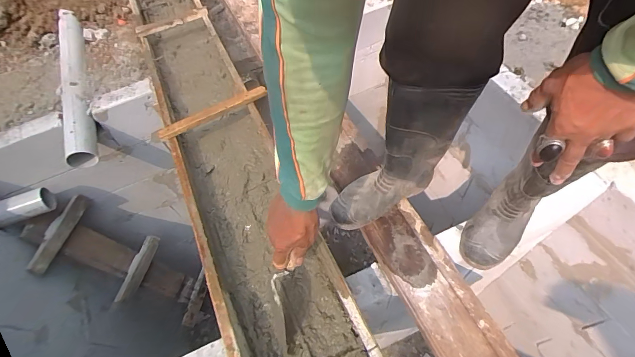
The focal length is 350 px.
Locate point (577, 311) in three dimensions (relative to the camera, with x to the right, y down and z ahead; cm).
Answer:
(84.1, 43.0, 111.8)

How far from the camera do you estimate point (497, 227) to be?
0.771 metres

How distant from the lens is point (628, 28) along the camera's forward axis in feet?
1.085

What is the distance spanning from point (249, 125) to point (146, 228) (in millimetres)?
984

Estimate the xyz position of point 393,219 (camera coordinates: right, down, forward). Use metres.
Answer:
(0.175, 0.095, 0.792)

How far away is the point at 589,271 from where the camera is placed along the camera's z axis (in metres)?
1.020

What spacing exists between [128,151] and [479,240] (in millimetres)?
1240

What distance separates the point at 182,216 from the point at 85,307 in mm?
544

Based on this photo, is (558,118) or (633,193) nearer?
(558,118)

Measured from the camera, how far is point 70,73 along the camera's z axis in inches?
48.67

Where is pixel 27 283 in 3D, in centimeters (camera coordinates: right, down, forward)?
(-101.3, 36.6, 120.7)

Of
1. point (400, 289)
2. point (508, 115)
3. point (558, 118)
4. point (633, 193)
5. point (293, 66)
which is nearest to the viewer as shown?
point (293, 66)

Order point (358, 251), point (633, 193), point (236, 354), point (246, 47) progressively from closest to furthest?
point (236, 354) → point (633, 193) → point (246, 47) → point (358, 251)

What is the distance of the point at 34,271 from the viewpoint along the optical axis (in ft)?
4.031

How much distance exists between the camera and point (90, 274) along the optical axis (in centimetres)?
140.5

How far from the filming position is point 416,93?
1.786 feet

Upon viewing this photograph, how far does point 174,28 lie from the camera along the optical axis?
1199 millimetres

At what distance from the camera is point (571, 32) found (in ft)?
3.571

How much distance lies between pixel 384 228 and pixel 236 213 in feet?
1.119

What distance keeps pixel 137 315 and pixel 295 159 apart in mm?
1426

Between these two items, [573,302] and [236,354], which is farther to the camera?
[573,302]

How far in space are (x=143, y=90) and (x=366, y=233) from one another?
0.909 meters

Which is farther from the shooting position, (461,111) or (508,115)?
(508,115)
